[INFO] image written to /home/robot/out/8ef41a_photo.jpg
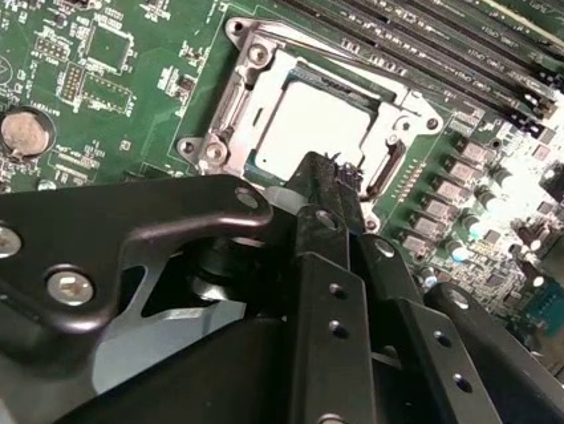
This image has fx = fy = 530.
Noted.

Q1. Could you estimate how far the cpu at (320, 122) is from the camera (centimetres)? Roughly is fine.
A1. 22 cm

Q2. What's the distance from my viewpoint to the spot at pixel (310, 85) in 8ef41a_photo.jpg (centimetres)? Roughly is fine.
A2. 22 cm

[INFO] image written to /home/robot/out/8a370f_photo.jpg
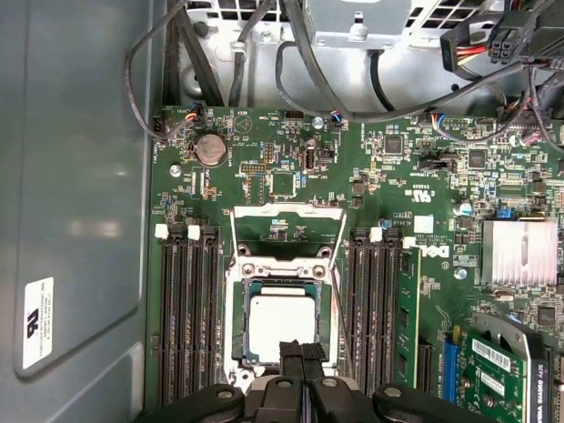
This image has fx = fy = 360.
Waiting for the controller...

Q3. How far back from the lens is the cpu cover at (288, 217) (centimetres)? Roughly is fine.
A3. 24 cm

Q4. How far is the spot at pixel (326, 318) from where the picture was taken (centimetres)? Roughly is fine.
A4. 24 cm

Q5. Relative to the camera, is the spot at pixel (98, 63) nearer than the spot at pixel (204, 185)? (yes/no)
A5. yes

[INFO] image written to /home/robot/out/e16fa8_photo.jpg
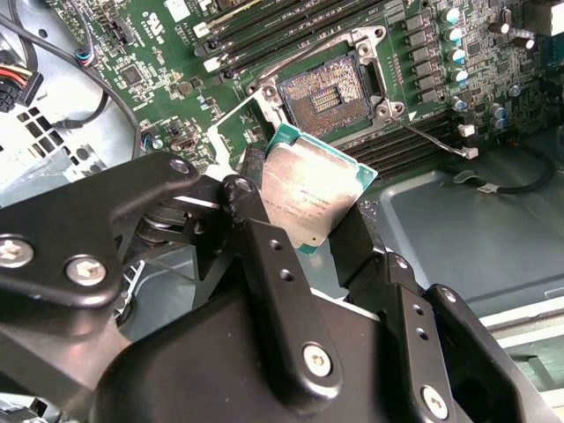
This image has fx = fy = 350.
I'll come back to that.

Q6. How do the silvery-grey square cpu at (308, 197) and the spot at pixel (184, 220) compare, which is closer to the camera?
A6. the spot at pixel (184, 220)

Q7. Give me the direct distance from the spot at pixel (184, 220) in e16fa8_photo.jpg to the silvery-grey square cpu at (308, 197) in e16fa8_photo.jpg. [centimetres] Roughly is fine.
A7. 6 cm

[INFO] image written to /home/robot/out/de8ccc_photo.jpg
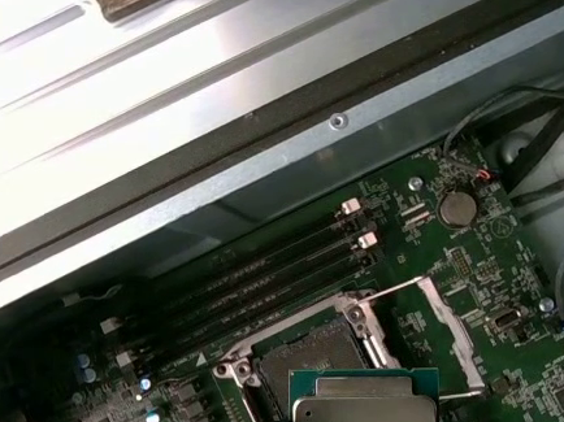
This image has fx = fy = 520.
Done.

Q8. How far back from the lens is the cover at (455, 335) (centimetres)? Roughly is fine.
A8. 28 cm

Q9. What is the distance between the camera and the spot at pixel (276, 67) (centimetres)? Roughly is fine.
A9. 32 cm

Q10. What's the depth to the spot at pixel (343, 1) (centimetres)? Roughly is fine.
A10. 32 cm

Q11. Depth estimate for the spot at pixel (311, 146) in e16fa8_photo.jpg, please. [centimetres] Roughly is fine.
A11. 14 cm

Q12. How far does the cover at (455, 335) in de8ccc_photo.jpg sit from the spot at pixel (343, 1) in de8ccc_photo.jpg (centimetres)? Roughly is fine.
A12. 21 cm

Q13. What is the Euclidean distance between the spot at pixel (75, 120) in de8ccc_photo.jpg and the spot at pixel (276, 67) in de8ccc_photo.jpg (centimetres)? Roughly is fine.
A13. 13 cm

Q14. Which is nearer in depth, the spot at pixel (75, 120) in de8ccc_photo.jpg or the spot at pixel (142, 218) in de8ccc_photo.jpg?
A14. the spot at pixel (142, 218) in de8ccc_photo.jpg

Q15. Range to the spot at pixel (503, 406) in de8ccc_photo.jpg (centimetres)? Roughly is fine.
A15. 27 cm

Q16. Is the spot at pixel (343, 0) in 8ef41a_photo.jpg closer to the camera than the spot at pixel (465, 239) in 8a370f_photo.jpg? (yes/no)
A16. yes

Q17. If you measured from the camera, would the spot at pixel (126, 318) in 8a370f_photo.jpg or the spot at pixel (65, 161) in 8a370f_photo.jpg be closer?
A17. the spot at pixel (65, 161) in 8a370f_photo.jpg

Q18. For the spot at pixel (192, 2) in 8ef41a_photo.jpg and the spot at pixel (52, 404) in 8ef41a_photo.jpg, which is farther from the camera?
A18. the spot at pixel (192, 2) in 8ef41a_photo.jpg

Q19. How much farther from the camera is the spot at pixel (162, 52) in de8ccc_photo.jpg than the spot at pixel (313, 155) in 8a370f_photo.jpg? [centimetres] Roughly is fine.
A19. 10 cm

